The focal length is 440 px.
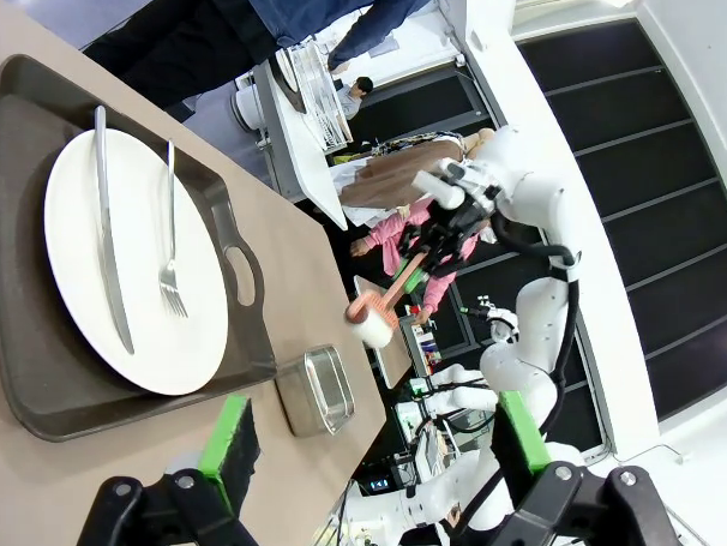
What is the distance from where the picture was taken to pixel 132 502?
0.082m

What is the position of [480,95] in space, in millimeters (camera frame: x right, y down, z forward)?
(1446, -2213, 4994)

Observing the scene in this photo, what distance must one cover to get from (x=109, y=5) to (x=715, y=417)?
19.829 ft

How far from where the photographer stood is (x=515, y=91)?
4659 millimetres

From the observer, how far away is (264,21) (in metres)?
0.898

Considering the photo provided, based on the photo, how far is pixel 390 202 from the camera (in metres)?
2.179

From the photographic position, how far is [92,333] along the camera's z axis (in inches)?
10.61

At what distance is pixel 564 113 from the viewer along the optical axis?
454.5cm

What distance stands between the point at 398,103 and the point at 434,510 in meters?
5.038

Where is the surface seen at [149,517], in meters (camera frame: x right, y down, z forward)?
(-0.052, 0.058, 0.084)

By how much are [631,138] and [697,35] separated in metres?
1.603

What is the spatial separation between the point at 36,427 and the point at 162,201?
282mm

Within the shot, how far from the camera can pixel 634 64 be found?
4.411 m

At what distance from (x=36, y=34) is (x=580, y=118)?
5.340 metres

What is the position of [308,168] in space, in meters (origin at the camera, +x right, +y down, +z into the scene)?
(-0.189, -0.362, 1.478)

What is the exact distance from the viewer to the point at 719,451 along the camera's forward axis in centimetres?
292.6

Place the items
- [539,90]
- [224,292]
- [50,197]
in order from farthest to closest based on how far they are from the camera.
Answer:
[539,90] > [224,292] > [50,197]

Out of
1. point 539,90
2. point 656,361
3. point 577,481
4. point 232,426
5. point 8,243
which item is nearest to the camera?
point 577,481

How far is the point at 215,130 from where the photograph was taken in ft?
9.007

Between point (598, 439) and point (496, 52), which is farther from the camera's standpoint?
point (496, 52)

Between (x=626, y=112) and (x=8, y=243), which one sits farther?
(x=626, y=112)

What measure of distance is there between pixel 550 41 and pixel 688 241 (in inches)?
118.01

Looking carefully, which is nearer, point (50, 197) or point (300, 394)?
point (50, 197)
